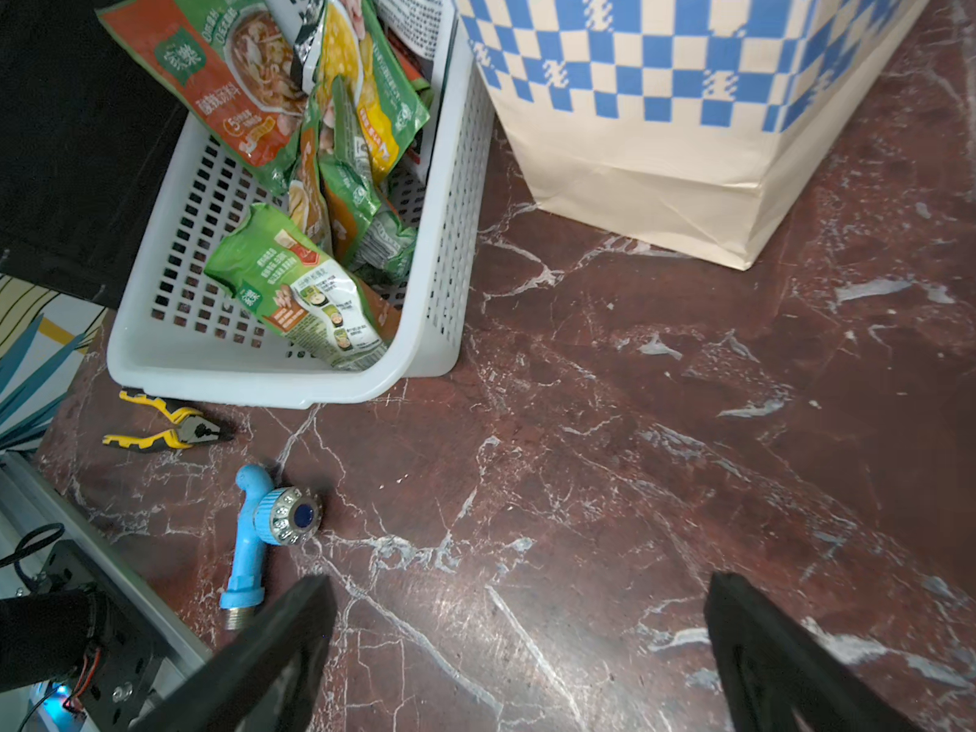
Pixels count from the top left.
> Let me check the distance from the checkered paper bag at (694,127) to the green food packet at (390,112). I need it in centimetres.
20.8
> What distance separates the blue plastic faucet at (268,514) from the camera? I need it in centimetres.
28.4
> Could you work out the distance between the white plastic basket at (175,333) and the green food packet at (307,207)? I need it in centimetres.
14.0
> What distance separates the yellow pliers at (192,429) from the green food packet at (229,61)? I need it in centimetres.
30.5
